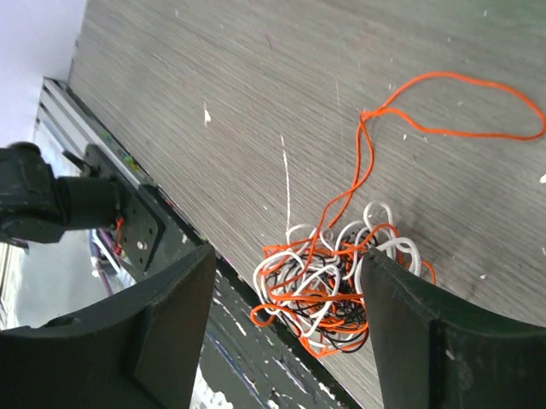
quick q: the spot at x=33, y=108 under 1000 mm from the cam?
Yep.

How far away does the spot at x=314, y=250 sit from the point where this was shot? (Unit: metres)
The depth is 0.229 m.

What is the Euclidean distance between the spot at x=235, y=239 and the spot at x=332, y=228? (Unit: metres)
Around 0.103 m.

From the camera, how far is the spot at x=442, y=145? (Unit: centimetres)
It's about 21.4 cm away.

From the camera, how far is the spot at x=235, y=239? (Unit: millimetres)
Around 334 mm.

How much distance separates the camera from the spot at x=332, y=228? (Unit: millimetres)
Around 266 mm.

